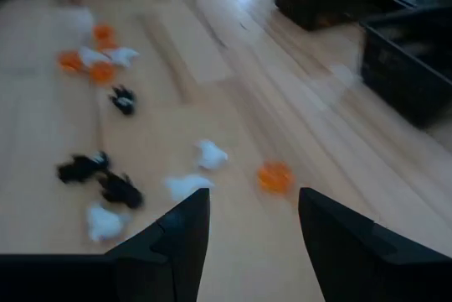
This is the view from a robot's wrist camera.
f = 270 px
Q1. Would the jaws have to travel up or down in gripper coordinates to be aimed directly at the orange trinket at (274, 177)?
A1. You'd move down.

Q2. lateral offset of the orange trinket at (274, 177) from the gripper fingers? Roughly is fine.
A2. Should be 2 cm right.

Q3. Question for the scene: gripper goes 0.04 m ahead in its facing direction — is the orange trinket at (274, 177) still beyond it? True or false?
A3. true

